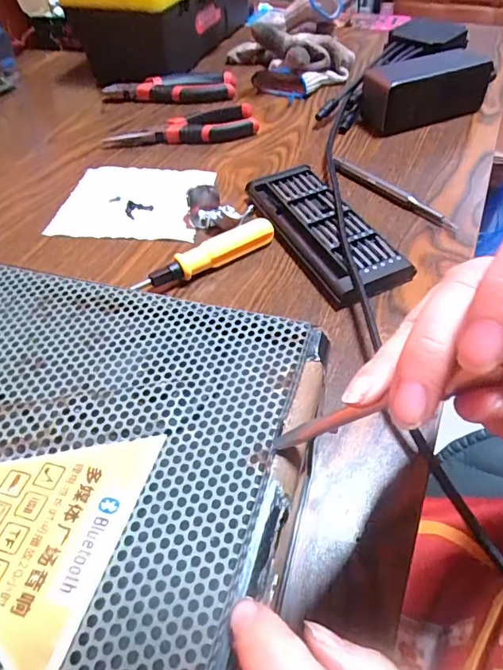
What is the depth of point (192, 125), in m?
0.51
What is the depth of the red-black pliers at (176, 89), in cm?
60.7
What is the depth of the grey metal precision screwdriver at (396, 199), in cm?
43.8
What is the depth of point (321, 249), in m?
0.38
